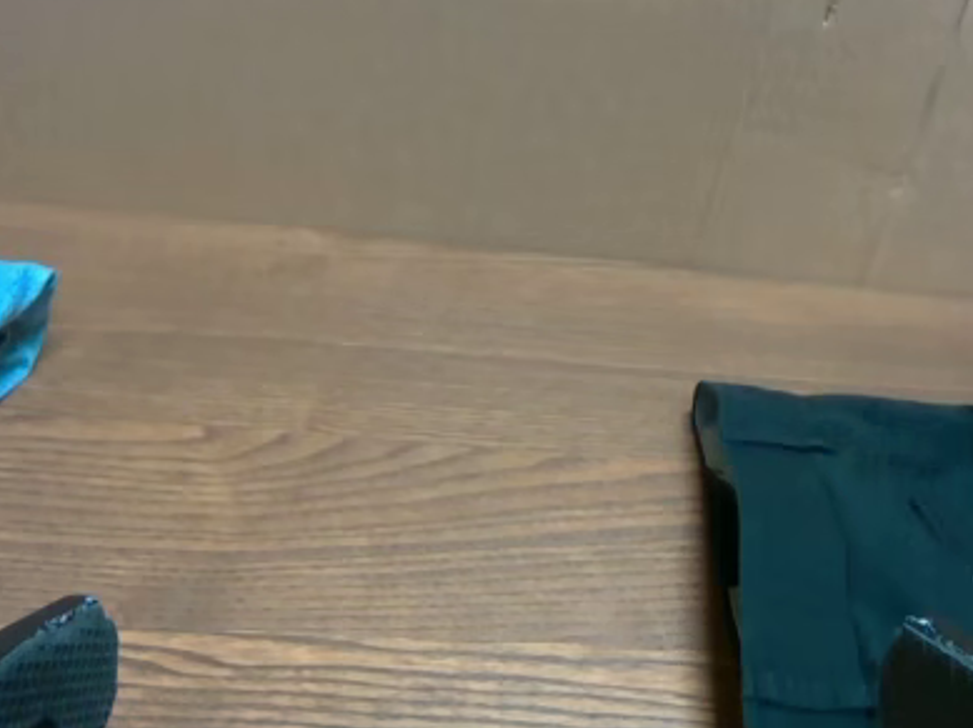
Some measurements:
* **lateral correction for the black garment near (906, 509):** Right.
* **remaining stroke from the fingertips to the black garment:** 21.5 centimeters.
